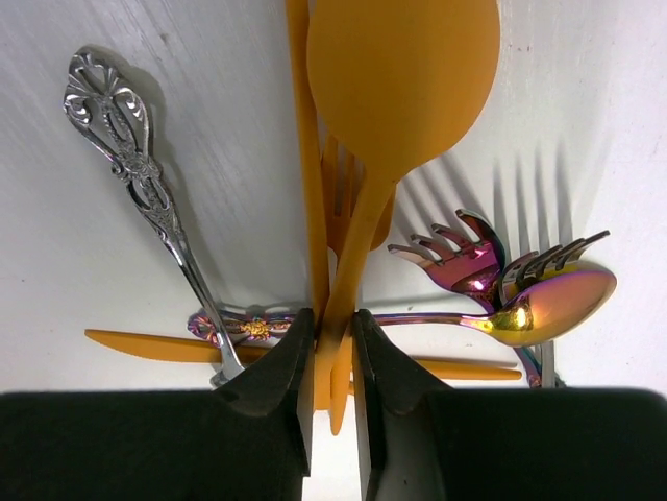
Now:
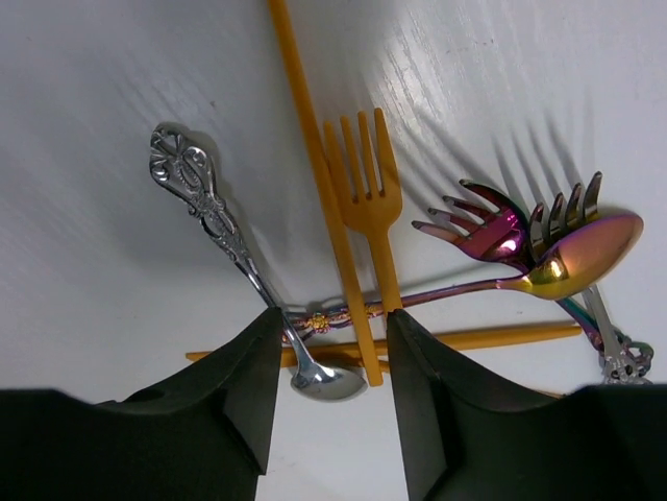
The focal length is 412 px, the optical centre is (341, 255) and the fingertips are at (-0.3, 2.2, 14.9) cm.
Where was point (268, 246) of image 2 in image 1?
[211, 232]
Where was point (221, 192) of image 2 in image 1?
[159, 155]
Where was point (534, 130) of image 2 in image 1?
[541, 164]
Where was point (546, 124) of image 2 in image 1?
[556, 160]
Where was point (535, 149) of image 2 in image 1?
[535, 184]
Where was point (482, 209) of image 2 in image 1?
[462, 237]
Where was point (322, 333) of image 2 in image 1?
[260, 340]
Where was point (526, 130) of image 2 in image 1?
[533, 162]
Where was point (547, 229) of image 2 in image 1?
[522, 272]
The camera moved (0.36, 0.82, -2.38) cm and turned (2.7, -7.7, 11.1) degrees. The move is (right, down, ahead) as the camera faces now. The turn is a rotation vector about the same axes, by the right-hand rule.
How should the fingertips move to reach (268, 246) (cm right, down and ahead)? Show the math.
Same point in image 1: (211, 232)
Lens distortion: small
With the camera's turn undone = (211, 232) rotated by (-2.7, 7.7, -11.1) degrees = (269, 271)
Parallax in y = 271 - 246 = 25 px
Pixels from centre = 271 - 255 = 16 px
Depth = (focal length · move down - pixels from centre · move ahead) / parallax = (412 · 0.82 - 16 · (-2.38)) / 25 = (337.84 - (-38.08)) / 25 = 375.92 / 25 = 15.0 cm
Right of the camera = (x - centre x) · depth / focal length = (268 - 341) · 15.0 / 412 = -2.7 cm
Down from the camera = (y - centre y) · depth / focal length = (246 - 255) · 15.0 / 412 = -0.3 cm
From the fingertips = (right, down, depth) - fingertips = (-2.7, -0.3, 15.0) - (-0.3, 2.2, 14.9) = (-2.4, -2.5, 0.1) cm
Would the fingertips close on that exact spot? no
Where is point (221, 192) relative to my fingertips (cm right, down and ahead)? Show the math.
Same point in image 1: (159, 155)
Lens distortion: small
With the camera's turn undone = (159, 155) rotated by (-2.7, 7.7, -11.1) degrees = (210, 209)
Parallax in y = 209 - 192 = 17 px
Pixels from centre = 209 - 255 = -46 px
Depth = (focal length · move down - pixels from centre · move ahead) / parallax = (412 · 0.82 - (-46) · (-2.38)) / 17 = (337.84 - 109.48) / 17 = 228.36 / 17 = 13.4 cm
Right of the camera = (x - centre x) · depth / focal length = (221 - 341) · 13.4 / 412 = -3.9 cm
Down from the camera = (y - centre y) · depth / focal length = (192 - 255) · 13.4 / 412 = -2.0 cm
From the fingertips = (right, down, depth) - fingertips = (-3.9, -2.0, 13.4) - (-0.3, 2.2, 14.9) = (-3.6, -4.2, -1.5) cm
Would the fingertips close on that exact spot? no
